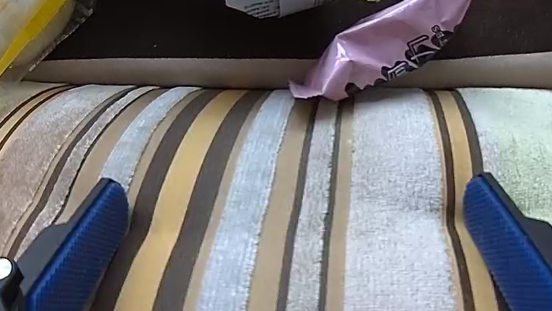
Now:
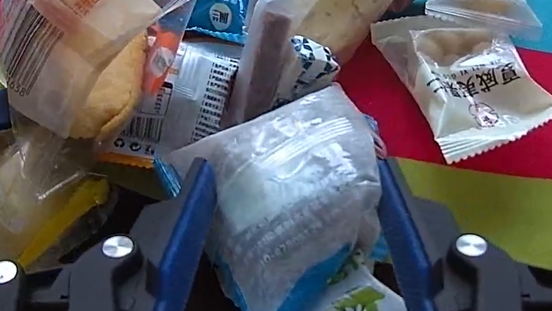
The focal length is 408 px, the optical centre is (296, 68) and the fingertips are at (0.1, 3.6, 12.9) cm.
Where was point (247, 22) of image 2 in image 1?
out of view
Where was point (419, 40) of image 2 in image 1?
out of view
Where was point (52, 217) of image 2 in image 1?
out of view
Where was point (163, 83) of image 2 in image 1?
out of view
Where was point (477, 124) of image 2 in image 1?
out of view
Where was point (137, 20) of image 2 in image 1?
out of view
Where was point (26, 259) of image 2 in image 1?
[28, 30]
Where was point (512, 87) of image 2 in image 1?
out of view
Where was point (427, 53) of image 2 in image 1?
out of view
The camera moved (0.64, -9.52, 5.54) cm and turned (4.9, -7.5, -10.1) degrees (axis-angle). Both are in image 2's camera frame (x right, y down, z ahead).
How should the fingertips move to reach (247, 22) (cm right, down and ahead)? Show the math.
Match in image 1: out of view, so can't triangulate
Estimated depth: about 18.0 cm
Right of the camera = (x - centre x) * depth / focal length = (247 - 296) * 18.0 / 408 = -2.2 cm
Down from the camera = (y - centre y) * depth / focal length = (22 - 68) * 18.0 / 408 = -2.0 cm
From the fingertips = (right, down, depth) - fingertips = (-2.2, -2.0, 18.0) - (0.1, 3.6, 12.9) = (-2.3, -5.6, 5.1) cm
If I closed now, would that point be between the fingertips? no
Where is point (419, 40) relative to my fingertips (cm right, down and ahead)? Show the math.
Match in image 1: out of view, so can't triangulate
Estimated depth: about 16.4 cm
Right of the camera: about 5.1 cm
Down from the camera: about -1.2 cm
From the fingertips = (right, down, depth) - fingertips = (5.1, -1.2, 16.4) - (0.1, 3.6, 12.9) = (5.0, -4.8, 3.5) cm
If I closed now, would that point be between the fingertips? no
